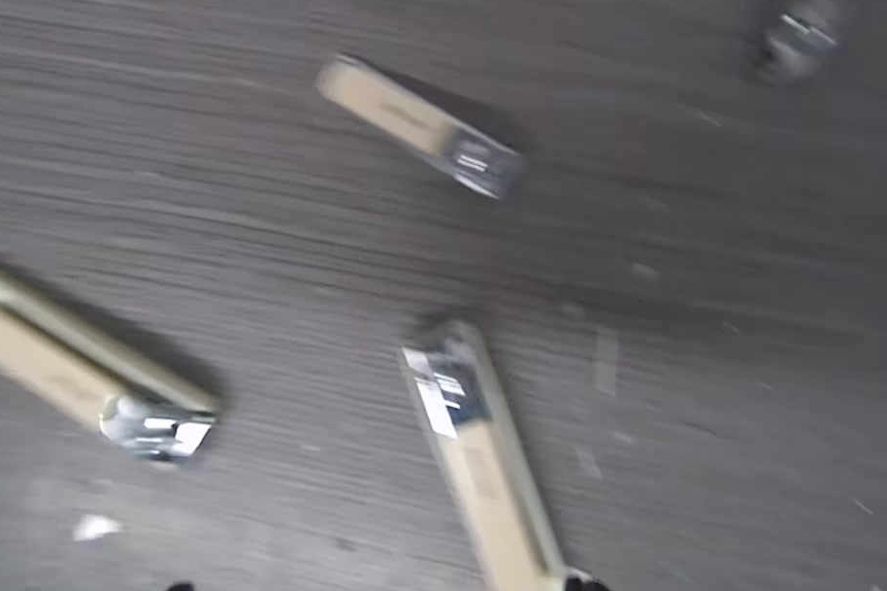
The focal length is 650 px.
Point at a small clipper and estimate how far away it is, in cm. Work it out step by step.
Location: (476, 159)
Opposite edges: (321, 70), (515, 182)
Size in pixels = sqrt((515 - 321)^2 + (182 - 70)^2) = 224 px
Physical size ≈ 6.2 cm
Depth = focal length * physical size / size in pixels = 650 * 6.2 / 224 = 18.0 cm
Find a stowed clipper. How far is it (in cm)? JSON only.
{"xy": [95, 377], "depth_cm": 18.4}
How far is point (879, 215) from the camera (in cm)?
17.1
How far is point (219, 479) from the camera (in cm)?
19.0
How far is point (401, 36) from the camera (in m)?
0.183
